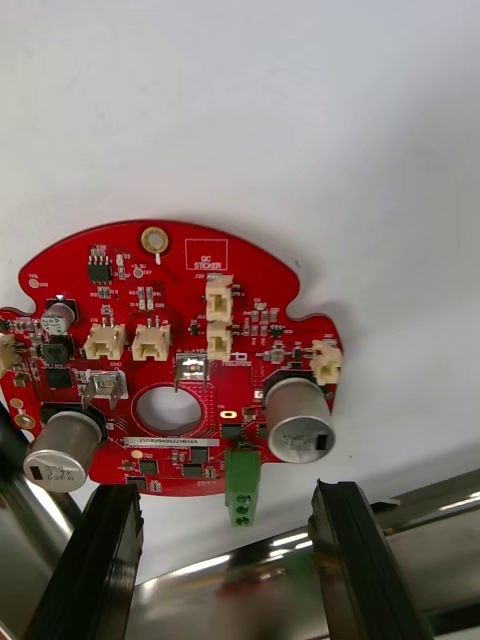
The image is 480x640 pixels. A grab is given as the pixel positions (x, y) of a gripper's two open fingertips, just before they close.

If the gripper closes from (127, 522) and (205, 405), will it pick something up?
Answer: No

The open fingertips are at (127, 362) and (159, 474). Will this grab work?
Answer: No

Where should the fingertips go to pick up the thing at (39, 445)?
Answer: [[1, 412], [135, 461]]

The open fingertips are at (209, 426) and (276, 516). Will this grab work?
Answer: Yes

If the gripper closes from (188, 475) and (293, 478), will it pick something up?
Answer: Yes

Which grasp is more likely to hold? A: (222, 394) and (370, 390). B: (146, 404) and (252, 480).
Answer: A

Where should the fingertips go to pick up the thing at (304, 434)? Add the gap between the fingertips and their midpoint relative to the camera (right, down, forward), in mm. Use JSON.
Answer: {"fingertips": [[221, 385], [372, 396]], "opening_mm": 39, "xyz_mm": [17, 21, 101]}

